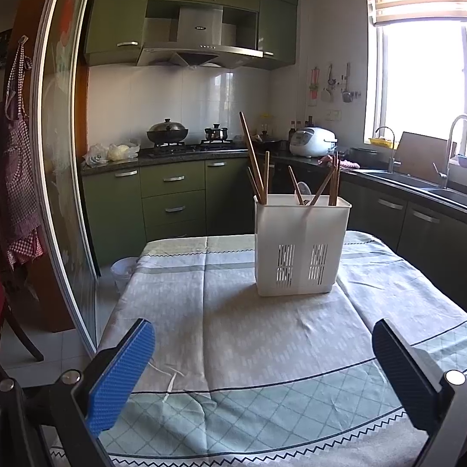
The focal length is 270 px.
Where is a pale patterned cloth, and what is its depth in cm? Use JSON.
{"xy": [266, 408], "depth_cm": 24.8}
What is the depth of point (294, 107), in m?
2.13
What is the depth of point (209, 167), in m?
1.81
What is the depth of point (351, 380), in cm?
28.2
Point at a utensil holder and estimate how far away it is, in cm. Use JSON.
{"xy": [299, 241], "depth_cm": 39.6}
